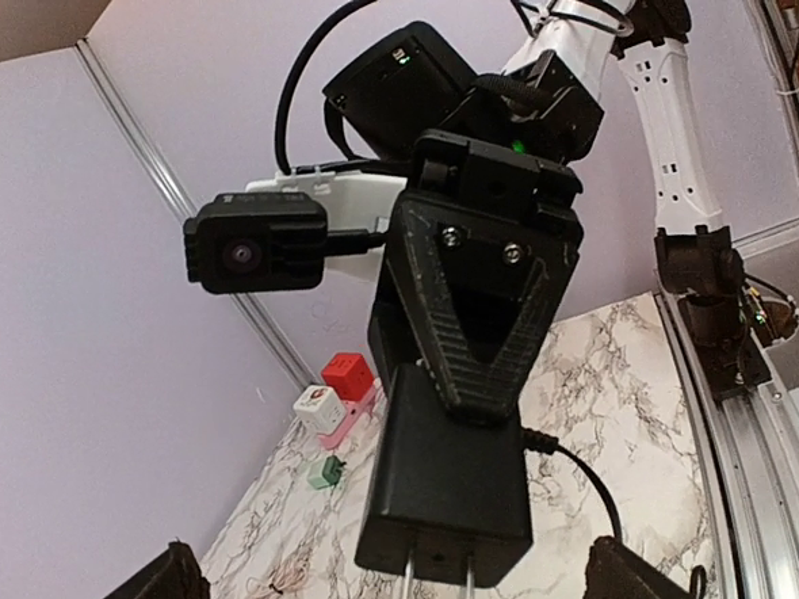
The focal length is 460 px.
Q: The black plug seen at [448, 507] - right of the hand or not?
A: yep
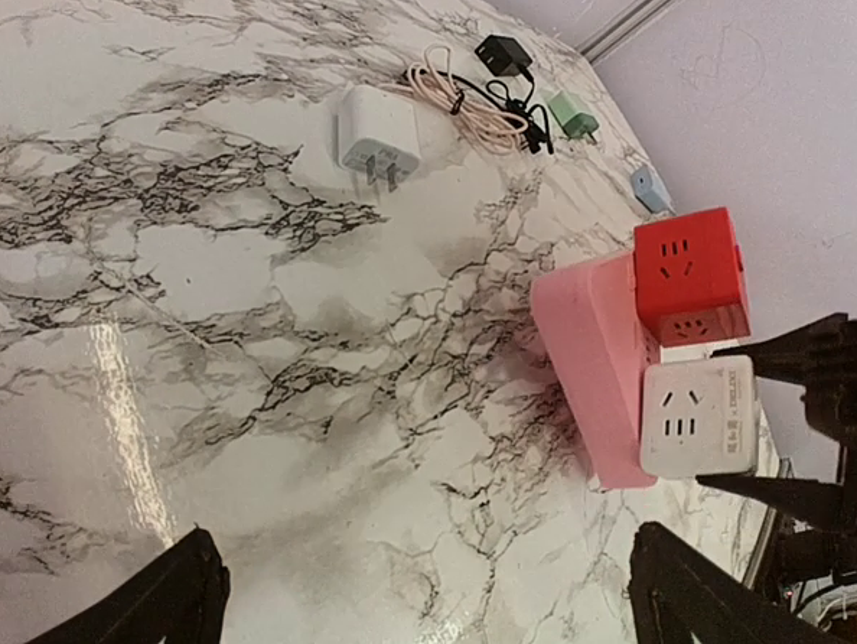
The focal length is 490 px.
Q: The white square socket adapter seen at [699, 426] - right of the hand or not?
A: yep
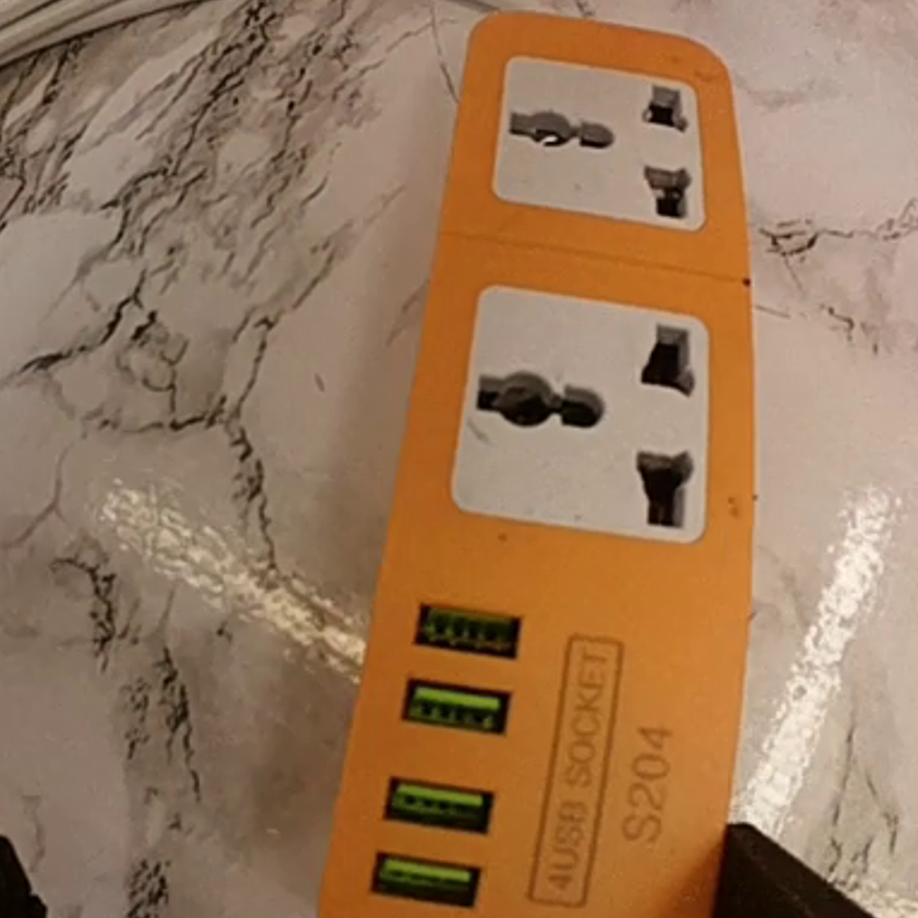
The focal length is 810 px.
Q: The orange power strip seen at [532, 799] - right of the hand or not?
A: yep
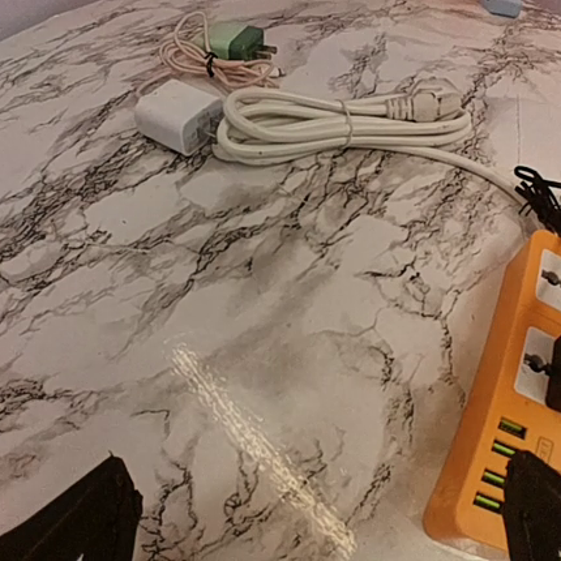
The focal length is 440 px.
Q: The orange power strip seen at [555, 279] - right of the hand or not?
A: yep
